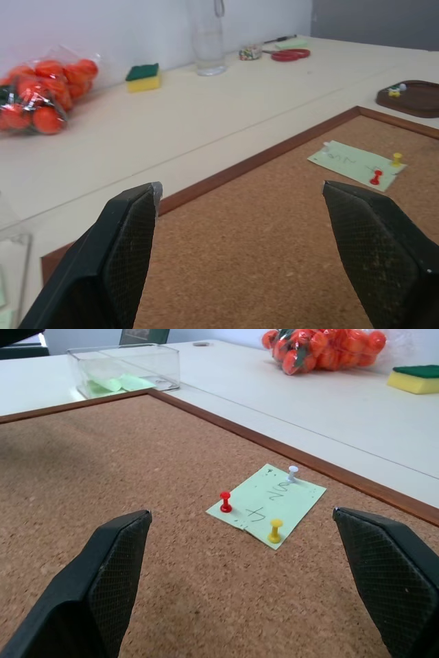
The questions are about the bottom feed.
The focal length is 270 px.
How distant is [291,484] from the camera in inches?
7.90

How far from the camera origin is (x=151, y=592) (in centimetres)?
12.4

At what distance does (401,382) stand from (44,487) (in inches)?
22.15

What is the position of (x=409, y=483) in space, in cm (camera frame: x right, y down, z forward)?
(16.7, -0.8, 23.2)

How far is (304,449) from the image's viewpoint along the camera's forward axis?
280mm

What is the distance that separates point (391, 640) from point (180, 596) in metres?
0.082

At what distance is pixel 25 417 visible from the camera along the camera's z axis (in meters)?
0.286

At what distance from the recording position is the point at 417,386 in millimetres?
453

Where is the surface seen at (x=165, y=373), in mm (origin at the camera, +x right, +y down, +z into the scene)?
(-79, -186, 418)

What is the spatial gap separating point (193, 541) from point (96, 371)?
32.0cm

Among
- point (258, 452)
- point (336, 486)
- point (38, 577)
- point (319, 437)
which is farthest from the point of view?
point (319, 437)

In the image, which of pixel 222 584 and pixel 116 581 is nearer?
pixel 116 581

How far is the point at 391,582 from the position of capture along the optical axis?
6.9cm

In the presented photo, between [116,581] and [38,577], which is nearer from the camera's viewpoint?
[116,581]

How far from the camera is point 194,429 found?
277 mm

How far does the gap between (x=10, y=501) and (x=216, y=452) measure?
153 millimetres

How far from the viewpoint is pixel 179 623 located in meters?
0.113

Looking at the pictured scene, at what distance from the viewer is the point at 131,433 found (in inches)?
10.46

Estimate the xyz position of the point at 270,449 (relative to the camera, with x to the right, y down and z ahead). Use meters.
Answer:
(0.048, -0.040, 0.246)

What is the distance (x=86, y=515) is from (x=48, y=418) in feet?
0.617

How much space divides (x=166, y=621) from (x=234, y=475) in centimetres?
12.2

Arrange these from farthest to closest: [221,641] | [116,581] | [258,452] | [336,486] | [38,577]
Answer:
[258,452] > [336,486] > [38,577] > [221,641] > [116,581]

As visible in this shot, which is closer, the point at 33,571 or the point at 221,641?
the point at 221,641
